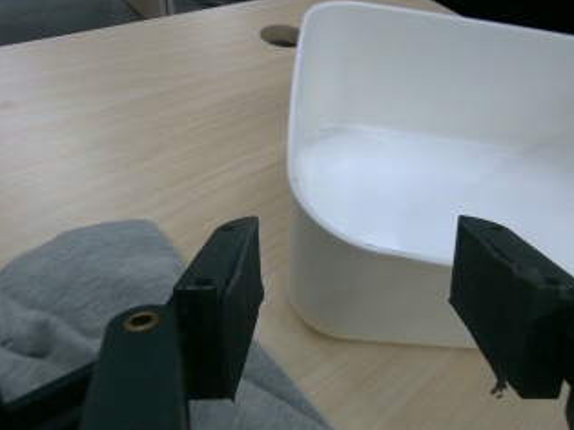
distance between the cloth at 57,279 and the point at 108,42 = 0.270 m
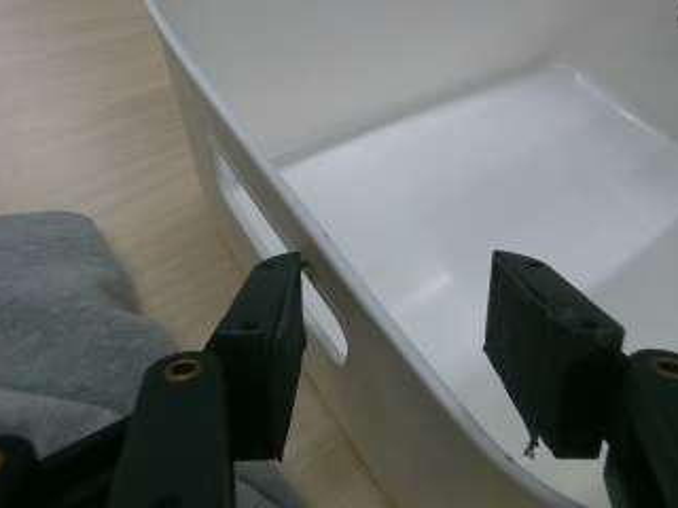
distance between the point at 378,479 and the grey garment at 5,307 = 0.130 m
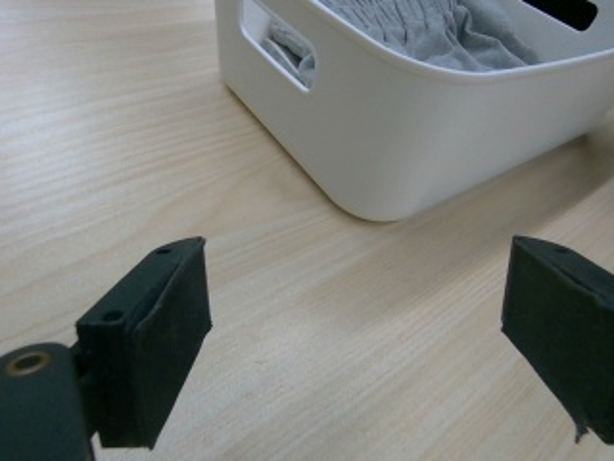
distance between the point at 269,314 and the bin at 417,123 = 0.101 m
